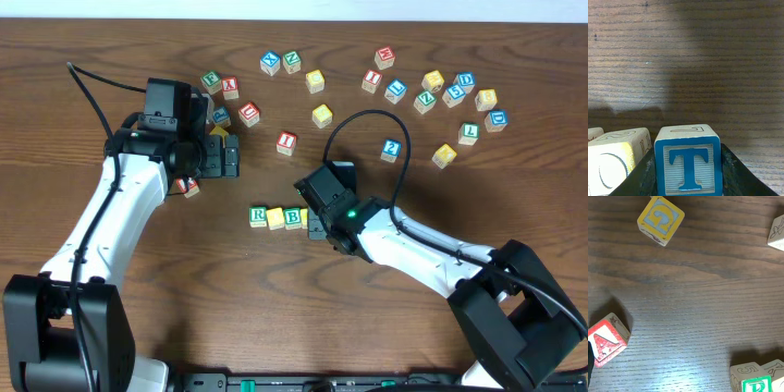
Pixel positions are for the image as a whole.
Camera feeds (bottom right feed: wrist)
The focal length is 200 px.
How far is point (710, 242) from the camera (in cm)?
20.6
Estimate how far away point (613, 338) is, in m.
0.16
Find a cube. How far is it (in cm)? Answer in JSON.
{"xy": [604, 340], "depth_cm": 16.1}
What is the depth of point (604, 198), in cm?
18.7
